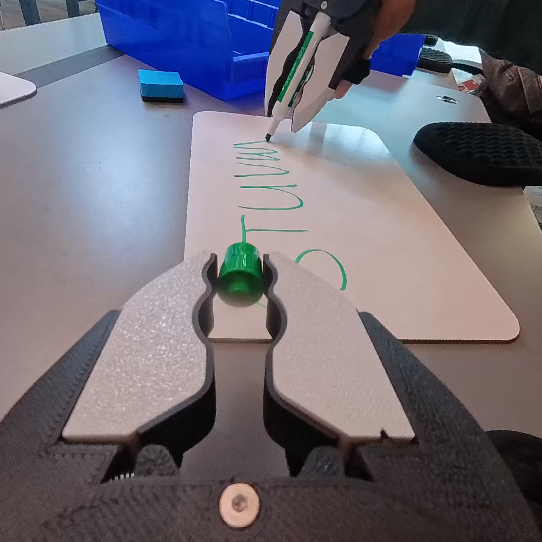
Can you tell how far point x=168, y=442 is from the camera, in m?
0.066
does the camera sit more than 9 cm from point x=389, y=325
yes
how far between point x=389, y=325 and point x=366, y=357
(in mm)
148
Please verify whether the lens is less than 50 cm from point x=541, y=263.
yes
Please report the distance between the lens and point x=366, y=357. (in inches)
3.2
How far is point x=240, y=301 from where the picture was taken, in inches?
5.0
